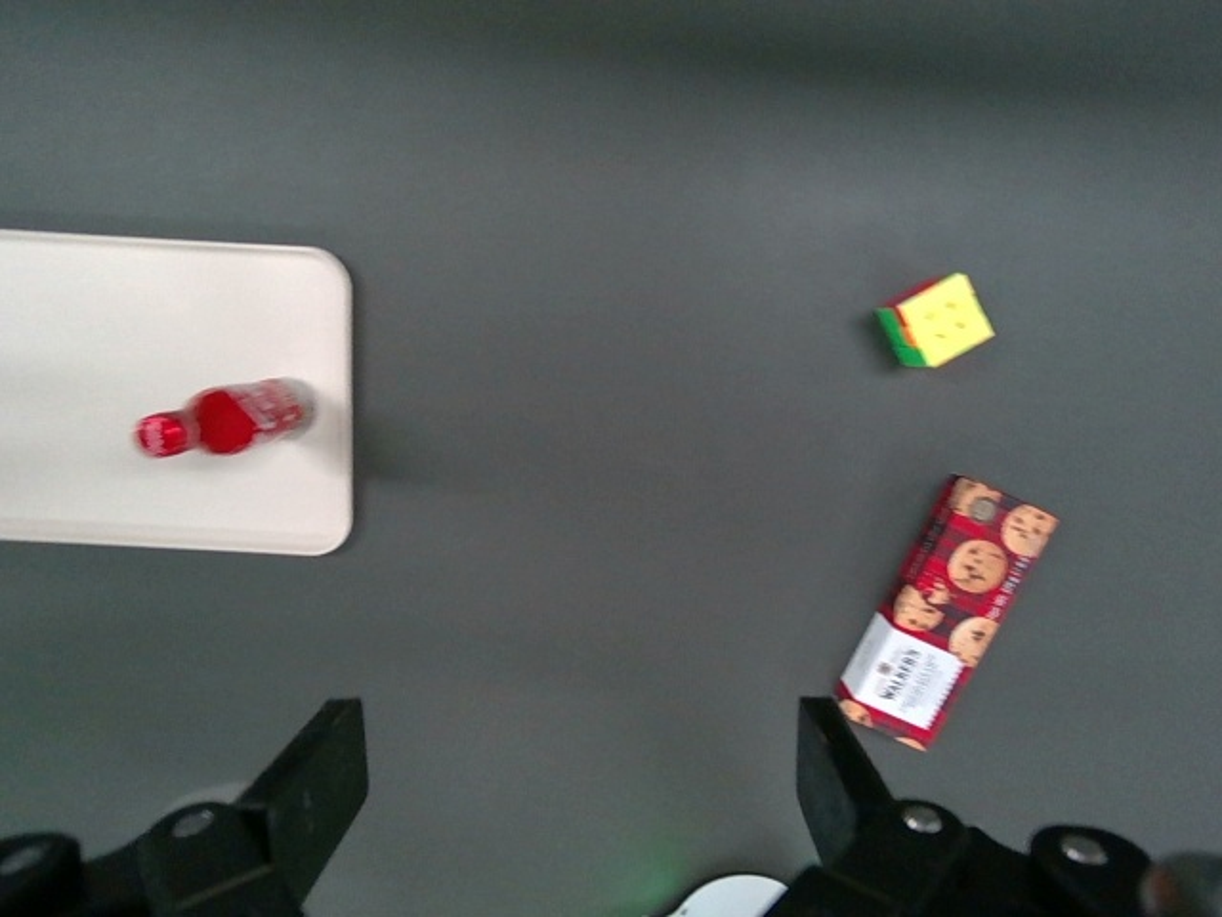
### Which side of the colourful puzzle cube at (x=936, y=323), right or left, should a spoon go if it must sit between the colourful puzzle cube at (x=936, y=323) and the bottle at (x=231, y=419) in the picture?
Left

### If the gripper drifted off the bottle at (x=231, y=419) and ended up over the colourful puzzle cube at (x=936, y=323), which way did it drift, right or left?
Right

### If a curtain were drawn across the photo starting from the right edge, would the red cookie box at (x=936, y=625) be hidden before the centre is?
Yes

